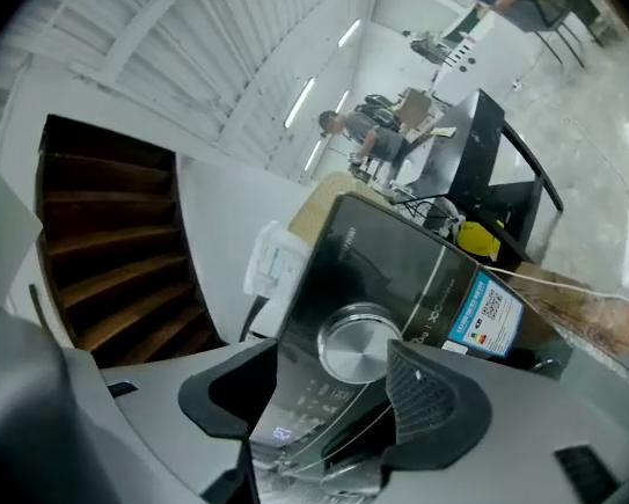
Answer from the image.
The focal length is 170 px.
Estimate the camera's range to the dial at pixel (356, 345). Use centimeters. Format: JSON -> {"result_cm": 11.4}
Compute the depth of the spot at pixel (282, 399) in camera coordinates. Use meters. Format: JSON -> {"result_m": 0.143}
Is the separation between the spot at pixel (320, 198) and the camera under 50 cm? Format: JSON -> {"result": false}
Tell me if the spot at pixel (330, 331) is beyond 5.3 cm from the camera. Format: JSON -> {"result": true}
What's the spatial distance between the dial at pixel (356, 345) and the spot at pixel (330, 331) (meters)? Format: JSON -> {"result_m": 0.021}
